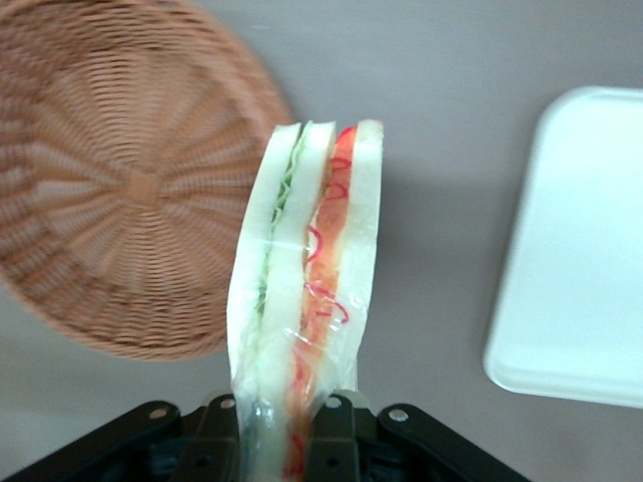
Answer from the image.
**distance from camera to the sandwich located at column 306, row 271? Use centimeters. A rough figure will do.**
Approximately 13 cm

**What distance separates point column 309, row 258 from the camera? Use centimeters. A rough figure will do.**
Approximately 13 cm

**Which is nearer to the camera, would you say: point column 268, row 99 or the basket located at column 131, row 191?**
Point column 268, row 99

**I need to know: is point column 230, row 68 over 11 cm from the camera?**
Yep

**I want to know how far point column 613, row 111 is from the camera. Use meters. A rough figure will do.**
Approximately 0.29 m

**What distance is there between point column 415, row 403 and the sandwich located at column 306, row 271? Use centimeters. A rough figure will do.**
Approximately 32 cm

